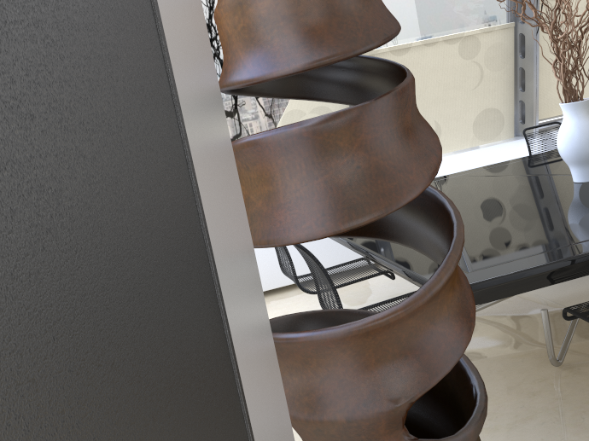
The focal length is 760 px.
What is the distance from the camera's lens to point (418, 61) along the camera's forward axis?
6.28 metres

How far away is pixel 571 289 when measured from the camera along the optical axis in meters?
3.27

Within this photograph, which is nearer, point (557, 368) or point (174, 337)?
point (174, 337)

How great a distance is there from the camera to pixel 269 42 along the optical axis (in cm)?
141

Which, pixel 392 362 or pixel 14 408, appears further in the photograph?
pixel 392 362

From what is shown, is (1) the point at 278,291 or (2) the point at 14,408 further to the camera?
(1) the point at 278,291

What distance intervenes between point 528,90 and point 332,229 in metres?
5.56

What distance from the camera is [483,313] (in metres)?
4.62

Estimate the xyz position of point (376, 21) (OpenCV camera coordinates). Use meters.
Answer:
(0.16, -0.38, 1.44)

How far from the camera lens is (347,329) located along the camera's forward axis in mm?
1412

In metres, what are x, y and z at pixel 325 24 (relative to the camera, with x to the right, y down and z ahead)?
(0.06, -0.36, 1.39)

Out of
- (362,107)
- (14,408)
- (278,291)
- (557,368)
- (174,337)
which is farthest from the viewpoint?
(278,291)

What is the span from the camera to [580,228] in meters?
3.13

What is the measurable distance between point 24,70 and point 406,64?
620cm

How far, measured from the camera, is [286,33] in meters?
1.40

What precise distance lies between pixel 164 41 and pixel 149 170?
14 centimetres

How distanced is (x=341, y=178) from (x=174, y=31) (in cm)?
72

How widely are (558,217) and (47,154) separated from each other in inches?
132

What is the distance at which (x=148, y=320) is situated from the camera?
369 mm

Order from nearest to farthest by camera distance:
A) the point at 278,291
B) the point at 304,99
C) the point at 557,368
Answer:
the point at 304,99, the point at 557,368, the point at 278,291

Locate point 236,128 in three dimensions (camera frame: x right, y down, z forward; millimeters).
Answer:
(-470, -752, 6151)

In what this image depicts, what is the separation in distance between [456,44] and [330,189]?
5.26m

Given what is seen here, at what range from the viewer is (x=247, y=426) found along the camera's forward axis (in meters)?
0.58
